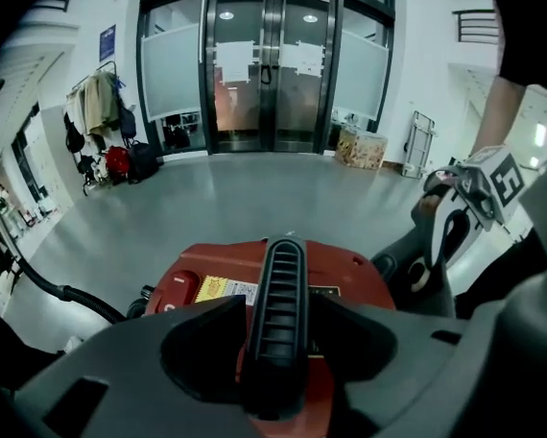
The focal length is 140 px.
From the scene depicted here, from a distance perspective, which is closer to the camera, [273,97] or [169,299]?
[169,299]

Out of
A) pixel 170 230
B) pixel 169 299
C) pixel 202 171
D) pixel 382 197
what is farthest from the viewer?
pixel 202 171

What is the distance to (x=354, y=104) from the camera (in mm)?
1634

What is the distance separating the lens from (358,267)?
136mm

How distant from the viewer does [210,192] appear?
114.9 cm

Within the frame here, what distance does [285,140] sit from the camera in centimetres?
199.1

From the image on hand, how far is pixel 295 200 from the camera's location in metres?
1.080

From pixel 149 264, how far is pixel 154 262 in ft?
0.096

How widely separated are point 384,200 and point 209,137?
2.271 meters

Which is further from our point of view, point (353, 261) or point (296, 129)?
point (296, 129)

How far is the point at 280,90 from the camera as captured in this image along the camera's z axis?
1.546 metres

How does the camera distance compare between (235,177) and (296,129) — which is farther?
(296,129)

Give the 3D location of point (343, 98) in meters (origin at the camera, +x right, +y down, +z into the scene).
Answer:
(0.966, -1.730, 1.595)

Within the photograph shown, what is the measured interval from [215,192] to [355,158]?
5.813 feet

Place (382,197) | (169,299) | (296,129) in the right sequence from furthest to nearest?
(296,129)
(382,197)
(169,299)

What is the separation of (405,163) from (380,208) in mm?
1649

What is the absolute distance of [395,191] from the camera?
4.320ft

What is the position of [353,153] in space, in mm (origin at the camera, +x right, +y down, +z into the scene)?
(1039, -872, 1655)

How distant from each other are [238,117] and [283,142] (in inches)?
28.68

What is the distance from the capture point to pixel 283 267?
98 millimetres

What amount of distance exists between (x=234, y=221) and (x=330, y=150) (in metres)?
2.008

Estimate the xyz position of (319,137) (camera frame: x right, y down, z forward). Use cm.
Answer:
(68.1, -124.0, 198.2)

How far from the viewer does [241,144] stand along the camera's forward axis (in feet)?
6.480
